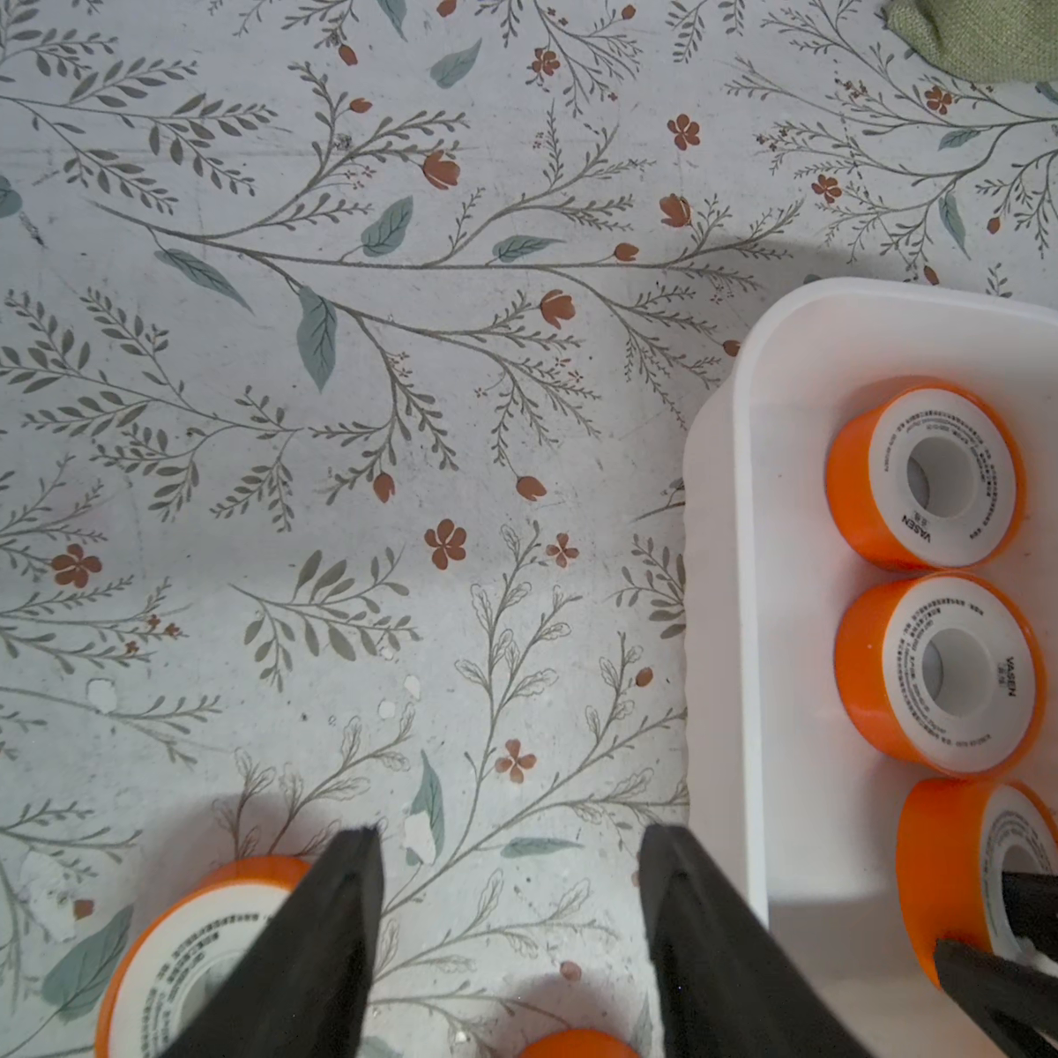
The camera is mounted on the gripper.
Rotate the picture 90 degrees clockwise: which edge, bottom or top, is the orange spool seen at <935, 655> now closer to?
Bottom.
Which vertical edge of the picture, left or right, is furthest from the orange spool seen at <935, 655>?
Left.
